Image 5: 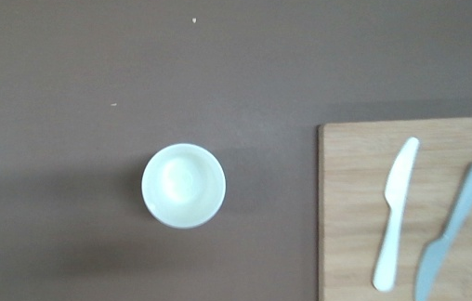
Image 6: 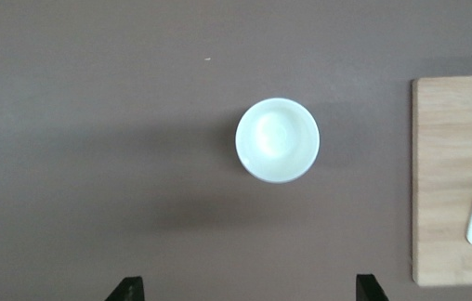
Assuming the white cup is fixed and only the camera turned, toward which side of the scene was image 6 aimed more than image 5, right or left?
left

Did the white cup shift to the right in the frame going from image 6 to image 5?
no

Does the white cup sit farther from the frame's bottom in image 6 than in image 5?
yes

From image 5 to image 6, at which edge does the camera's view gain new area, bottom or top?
bottom

